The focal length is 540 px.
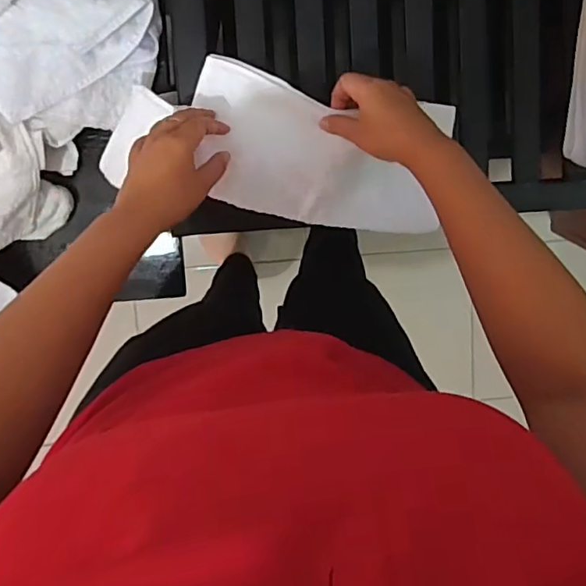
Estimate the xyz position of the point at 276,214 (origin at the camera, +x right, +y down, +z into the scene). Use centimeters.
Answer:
(-1.6, -9.4, 60.3)

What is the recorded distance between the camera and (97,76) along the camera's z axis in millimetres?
579

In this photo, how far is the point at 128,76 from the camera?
61.2 cm

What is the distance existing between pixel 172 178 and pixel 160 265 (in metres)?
0.25

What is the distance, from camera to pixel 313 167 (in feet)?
1.87

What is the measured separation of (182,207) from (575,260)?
3.851 ft

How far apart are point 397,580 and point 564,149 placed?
553 mm

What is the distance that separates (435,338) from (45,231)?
486 millimetres

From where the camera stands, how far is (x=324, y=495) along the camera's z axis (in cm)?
22.4

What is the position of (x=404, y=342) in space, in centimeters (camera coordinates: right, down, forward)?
(13.6, 4.9, 67.0)

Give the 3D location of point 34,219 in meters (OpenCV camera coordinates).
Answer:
(-0.292, -0.094, 0.644)

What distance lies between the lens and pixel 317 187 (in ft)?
1.91

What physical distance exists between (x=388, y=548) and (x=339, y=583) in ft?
0.07

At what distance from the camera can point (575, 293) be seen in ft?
1.25

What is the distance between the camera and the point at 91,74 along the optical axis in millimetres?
575

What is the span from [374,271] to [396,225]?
45.1cm

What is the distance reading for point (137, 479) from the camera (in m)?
0.22

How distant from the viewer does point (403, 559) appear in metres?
0.21
